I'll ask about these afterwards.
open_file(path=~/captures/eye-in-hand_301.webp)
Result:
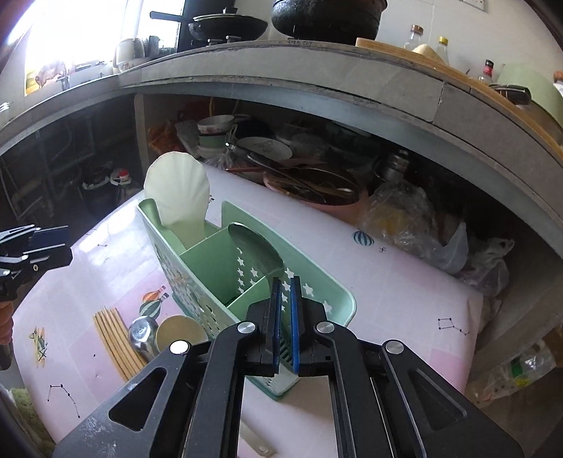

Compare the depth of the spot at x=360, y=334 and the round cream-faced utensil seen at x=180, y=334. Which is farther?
Of the spot at x=360, y=334 and the round cream-faced utensil seen at x=180, y=334, the more remote from the camera is the spot at x=360, y=334.
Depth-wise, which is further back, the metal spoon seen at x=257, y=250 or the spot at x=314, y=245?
Of the metal spoon seen at x=257, y=250 and the spot at x=314, y=245, the one sitting further away is the spot at x=314, y=245.
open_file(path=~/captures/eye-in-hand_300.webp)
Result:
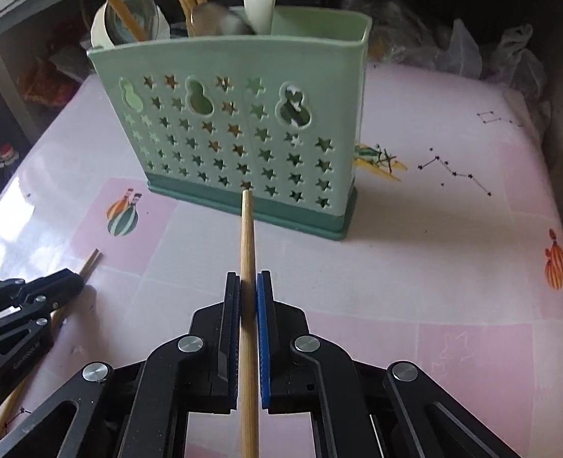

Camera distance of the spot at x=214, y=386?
In camera coordinates, the spot at x=214, y=386 has a depth of 0.066m.
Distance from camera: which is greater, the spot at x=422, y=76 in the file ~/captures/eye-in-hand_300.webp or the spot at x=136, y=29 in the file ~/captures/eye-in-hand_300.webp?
Of the two, the spot at x=422, y=76 in the file ~/captures/eye-in-hand_300.webp and the spot at x=136, y=29 in the file ~/captures/eye-in-hand_300.webp, the farther is the spot at x=422, y=76 in the file ~/captures/eye-in-hand_300.webp.
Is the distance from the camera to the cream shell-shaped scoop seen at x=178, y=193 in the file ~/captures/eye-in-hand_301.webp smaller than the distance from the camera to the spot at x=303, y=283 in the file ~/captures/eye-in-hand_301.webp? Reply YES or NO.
NO
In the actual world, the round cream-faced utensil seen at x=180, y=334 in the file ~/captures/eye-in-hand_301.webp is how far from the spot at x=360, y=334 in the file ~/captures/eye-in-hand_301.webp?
Between the round cream-faced utensil seen at x=180, y=334 in the file ~/captures/eye-in-hand_301.webp and the spot at x=360, y=334 in the file ~/captures/eye-in-hand_301.webp, the distance is 0.213m.
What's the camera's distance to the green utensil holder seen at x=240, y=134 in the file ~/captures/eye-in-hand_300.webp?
The green utensil holder seen at x=240, y=134 in the file ~/captures/eye-in-hand_300.webp appears at a camera distance of 0.181m.
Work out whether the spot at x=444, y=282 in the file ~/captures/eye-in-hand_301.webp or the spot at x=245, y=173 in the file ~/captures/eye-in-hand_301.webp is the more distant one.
Looking at the spot at x=444, y=282 in the file ~/captures/eye-in-hand_301.webp and the spot at x=245, y=173 in the file ~/captures/eye-in-hand_301.webp, the one further back is the spot at x=245, y=173 in the file ~/captures/eye-in-hand_301.webp.
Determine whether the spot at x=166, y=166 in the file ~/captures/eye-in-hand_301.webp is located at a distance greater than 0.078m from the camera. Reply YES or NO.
YES
